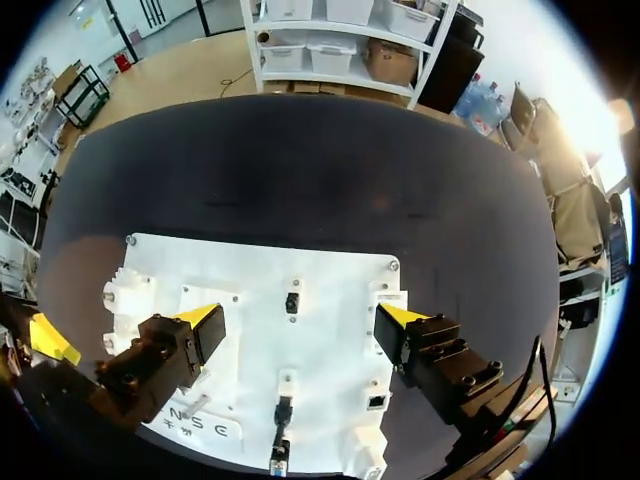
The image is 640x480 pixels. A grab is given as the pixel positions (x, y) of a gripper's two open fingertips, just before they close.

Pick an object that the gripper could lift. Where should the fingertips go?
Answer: [[273, 302], [312, 302]]

